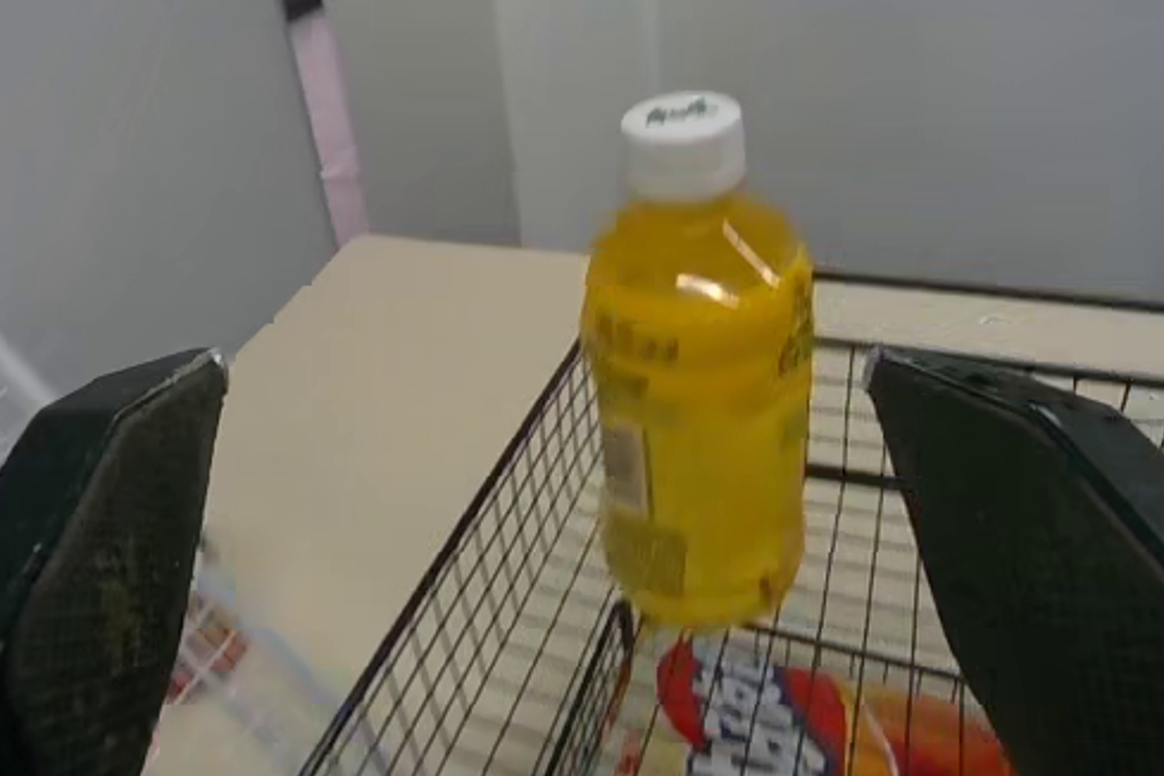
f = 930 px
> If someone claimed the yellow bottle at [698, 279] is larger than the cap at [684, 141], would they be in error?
no
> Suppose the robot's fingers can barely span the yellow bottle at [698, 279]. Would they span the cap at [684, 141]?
yes
